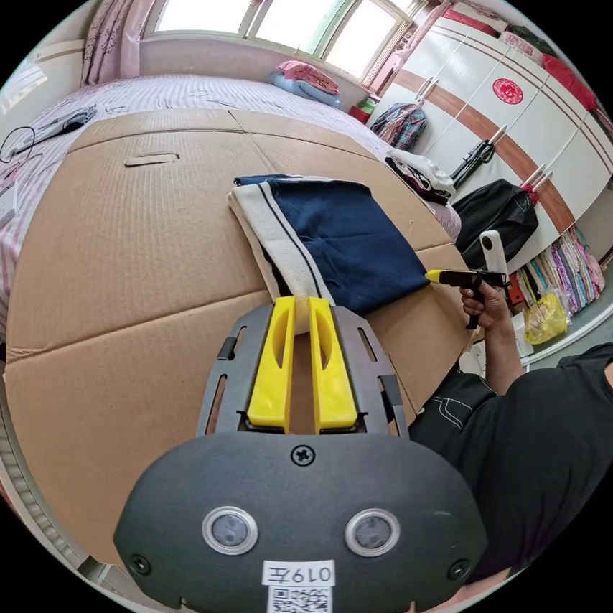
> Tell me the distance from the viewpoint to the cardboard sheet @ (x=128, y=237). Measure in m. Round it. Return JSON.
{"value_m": 0.20}
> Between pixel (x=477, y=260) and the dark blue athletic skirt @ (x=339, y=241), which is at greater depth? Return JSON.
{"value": "pixel (x=477, y=260)"}
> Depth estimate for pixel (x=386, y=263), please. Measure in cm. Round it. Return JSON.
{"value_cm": 34}
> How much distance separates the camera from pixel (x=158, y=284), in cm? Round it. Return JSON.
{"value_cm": 19}
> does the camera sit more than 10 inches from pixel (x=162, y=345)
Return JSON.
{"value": false}
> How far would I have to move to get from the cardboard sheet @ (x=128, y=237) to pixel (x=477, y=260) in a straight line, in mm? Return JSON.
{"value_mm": 2301}
